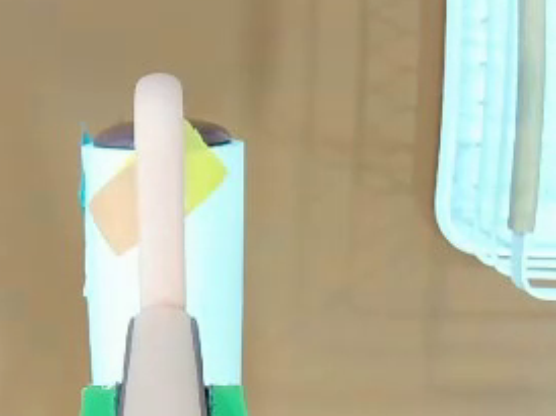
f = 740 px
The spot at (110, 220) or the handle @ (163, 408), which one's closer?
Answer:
handle @ (163, 408)
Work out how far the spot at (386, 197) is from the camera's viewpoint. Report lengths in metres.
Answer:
0.471
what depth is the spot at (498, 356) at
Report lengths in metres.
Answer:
0.497
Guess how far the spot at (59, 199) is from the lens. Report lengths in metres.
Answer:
0.443
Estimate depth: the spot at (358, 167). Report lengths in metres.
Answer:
0.467
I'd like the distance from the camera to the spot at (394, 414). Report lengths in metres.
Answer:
0.492
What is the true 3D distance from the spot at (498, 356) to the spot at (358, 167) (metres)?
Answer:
0.168
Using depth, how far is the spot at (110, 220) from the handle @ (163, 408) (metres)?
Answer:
0.072
